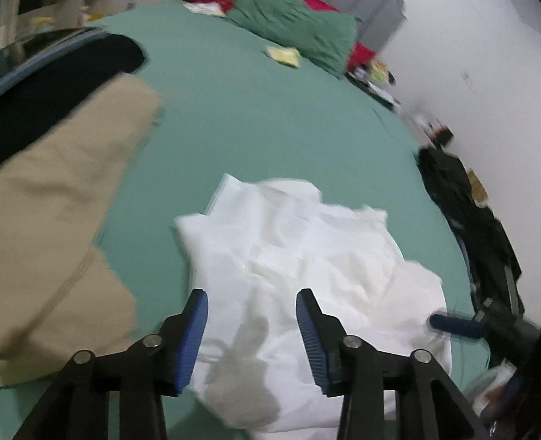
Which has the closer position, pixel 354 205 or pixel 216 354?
pixel 216 354

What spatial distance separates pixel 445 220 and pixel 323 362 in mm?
749

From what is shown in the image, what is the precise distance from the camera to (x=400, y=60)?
5.072ft

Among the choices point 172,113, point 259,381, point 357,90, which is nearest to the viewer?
point 259,381

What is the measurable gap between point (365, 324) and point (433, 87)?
8.271 feet

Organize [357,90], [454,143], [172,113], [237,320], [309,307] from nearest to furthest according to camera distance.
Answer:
[309,307] → [237,320] → [172,113] → [357,90] → [454,143]

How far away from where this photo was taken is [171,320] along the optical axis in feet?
0.273

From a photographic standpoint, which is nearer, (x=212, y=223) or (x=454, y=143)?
(x=212, y=223)

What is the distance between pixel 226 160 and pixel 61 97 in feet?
0.627

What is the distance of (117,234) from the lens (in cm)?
16.5

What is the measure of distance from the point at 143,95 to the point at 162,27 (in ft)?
1.722

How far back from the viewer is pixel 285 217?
0.240 metres

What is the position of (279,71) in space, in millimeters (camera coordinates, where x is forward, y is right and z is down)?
(594, 32, -411)

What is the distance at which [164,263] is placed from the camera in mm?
174

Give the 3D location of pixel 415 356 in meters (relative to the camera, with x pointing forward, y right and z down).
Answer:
(0.063, 0.050, 0.045)

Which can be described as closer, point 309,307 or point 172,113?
point 309,307

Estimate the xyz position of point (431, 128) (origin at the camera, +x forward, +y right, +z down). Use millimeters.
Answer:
(1966, 1640, -928)

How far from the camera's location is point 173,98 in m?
0.299

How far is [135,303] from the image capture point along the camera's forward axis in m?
0.145

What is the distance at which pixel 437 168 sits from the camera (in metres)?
0.683

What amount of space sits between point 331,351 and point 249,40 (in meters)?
0.968

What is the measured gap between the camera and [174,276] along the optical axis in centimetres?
17.2

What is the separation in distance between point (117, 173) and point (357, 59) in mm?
1408
